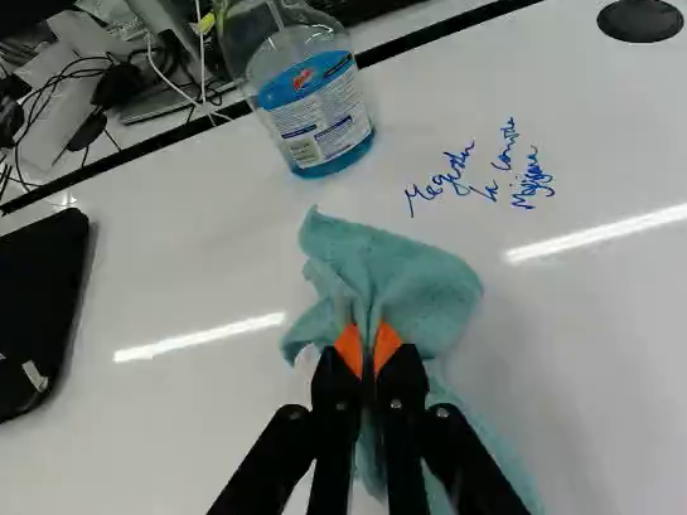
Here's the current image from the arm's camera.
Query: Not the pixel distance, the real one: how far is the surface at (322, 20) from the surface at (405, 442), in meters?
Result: 0.322 meters
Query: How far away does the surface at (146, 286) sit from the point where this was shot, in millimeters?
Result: 376 millimeters
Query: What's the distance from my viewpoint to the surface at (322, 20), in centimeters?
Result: 27.5 centimeters
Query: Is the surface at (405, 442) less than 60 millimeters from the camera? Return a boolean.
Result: false
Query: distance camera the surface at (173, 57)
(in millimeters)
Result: 481 millimeters
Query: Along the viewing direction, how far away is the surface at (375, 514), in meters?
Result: 0.199 meters
